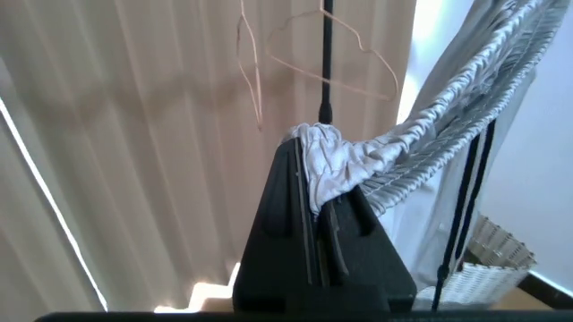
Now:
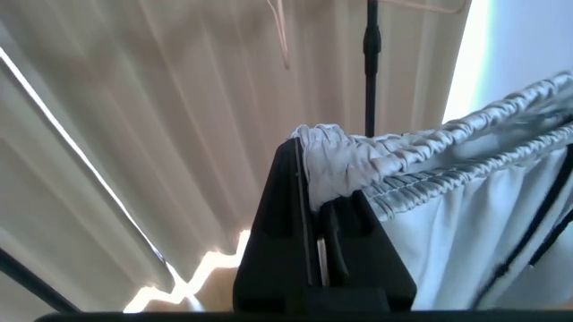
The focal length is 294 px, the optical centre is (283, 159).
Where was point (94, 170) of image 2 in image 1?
[57, 212]
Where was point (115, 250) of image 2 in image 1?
[57, 302]
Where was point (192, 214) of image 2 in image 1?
[149, 263]
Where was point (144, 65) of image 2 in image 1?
[127, 118]
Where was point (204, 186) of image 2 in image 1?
[165, 234]
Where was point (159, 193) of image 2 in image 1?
[119, 240]
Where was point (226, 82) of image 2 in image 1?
[200, 139]
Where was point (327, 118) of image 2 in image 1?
hidden
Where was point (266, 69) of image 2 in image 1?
[235, 130]
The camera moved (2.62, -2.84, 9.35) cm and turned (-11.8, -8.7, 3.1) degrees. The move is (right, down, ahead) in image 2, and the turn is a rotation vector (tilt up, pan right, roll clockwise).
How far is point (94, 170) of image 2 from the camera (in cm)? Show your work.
In image 1: (57, 212)
Lens distortion: small
With the camera's turn undone = (57, 212) rotated by (11.8, 8.7, -3.1) degrees = (125, 158)
Shift in x = 125 - 94 = 31 px
Pixels from centre = 125 - 283 = -158 px
Depth = (focal length * move right - pixels from centre * move ahead) / shift = (294 * 2.62 - (-158) * 9.35) / 31 = (770.28 - (-1477.3)) / 31 = 2247.58 / 31 = 72.5 cm
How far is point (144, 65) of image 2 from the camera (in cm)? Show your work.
In image 1: (127, 118)
Lens distortion: small
With the camera's turn undone = (127, 118) rotated by (11.8, 8.7, -3.1) degrees = (171, 66)
Shift in x = 171 - 144 = 27 px
Pixels from centre = 171 - 283 = -112 px
Depth = (focal length * move right - pixels from centre * move ahead) / shift = (294 * 2.62 - (-112) * 9.35) / 27 = (770.28 - (-1047.2)) / 27 = 1817.48 / 27 = 67.3 cm
